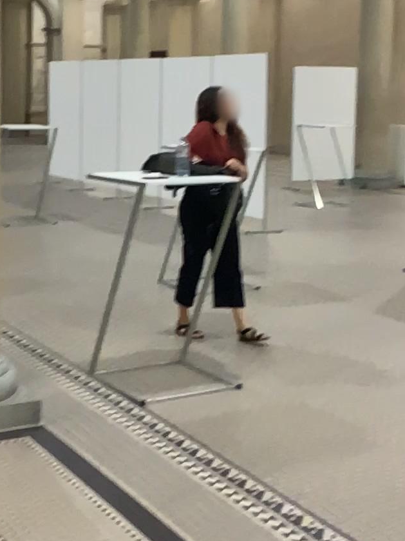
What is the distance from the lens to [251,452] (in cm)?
449

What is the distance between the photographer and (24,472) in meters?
4.16

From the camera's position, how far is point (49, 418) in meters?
4.79

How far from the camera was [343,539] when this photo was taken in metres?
3.67
